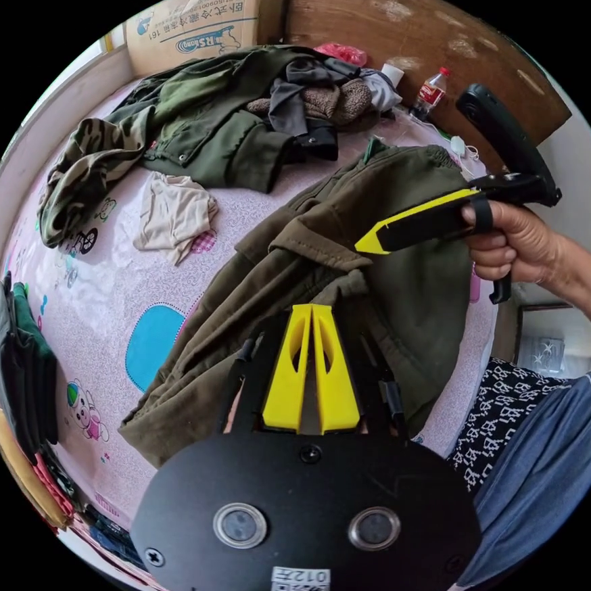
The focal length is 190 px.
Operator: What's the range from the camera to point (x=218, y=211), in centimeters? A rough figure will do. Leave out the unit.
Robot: 27
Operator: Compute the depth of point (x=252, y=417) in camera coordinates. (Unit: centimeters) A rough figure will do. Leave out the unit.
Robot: 6
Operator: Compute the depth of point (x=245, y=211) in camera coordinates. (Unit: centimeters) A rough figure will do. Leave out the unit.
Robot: 27
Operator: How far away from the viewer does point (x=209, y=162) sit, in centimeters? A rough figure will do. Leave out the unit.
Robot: 25
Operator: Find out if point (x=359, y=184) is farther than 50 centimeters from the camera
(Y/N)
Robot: N
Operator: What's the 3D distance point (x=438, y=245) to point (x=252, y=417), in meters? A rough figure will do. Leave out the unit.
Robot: 0.34
